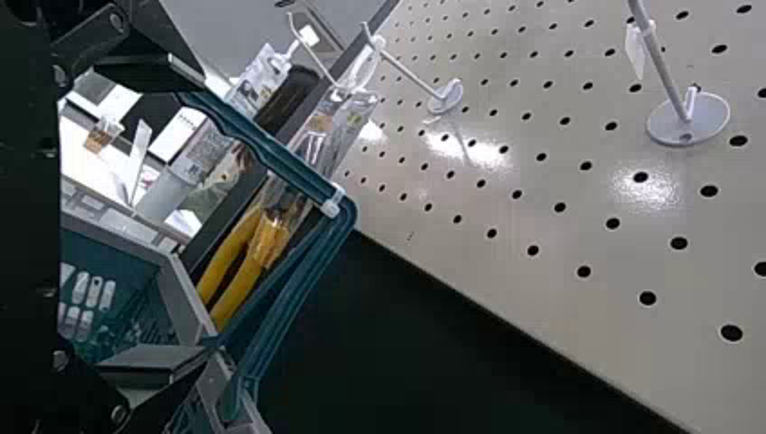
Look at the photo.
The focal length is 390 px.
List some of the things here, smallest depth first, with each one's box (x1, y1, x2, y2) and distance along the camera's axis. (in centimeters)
- white pegboard hook: [627, 0, 730, 146]; 19.4 cm
- white pegboard panel: [336, 0, 766, 434]; 22.6 cm
- white pegboard hook: [361, 22, 464, 114]; 33.3 cm

